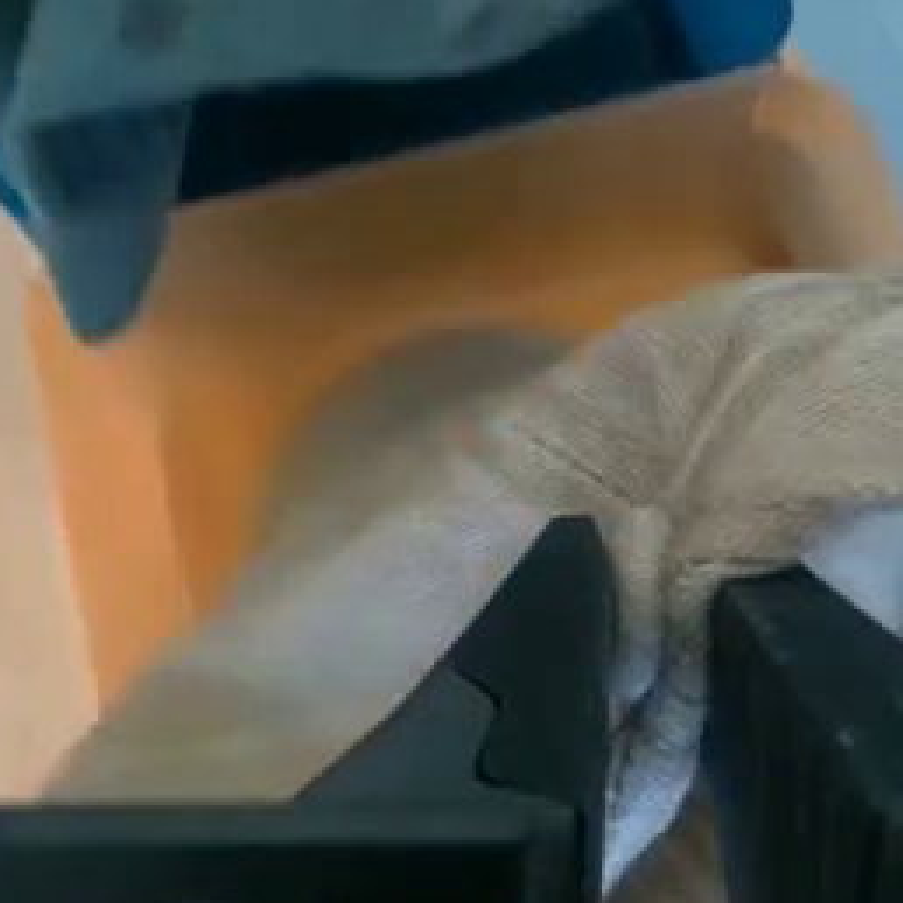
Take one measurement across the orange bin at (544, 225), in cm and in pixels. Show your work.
Actual span ≈ 19.2 cm
Edge pixels: (59, 496), (818, 83)
Apparent span = √((818 − 59)² + (496 − 83)²) = 864 px
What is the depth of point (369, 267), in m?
0.280
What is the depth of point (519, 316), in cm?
30.7
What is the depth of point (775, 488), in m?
0.096
